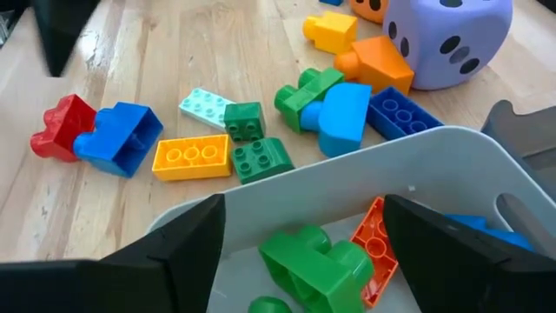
(1) How long would a straight line from the point at (515, 129) to the point at (360, 252) be?
[a] 1.6 inches
[b] 2.9 inches
[c] 5.4 inches
Solution: [c]
(2) Need depth of the point at (36, 108) from the camera.
[a] 5.2 inches
[b] 13.2 inches
[c] 8.3 inches
Solution: [b]
(3) How far does the point at (360, 252) lie from the point of view of this shot?
[a] 3.3 inches
[b] 6.2 inches
[c] 1.7 inches
[d] 0.9 inches
Solution: [b]
(4) Who's farther from the camera here, the point at (296, 58) or the point at (270, 269)?
[a] the point at (296, 58)
[b] the point at (270, 269)
Solution: [a]
(5) Given 20 inches, is the point at (300, 120) nearer the camera than that?
[a] Yes
[b] No
Solution: [a]
(6) With the point at (515, 129) as zero, what's the depth of the point at (227, 18)?
[a] 8.2 inches
[b] 4.0 inches
Solution: [a]
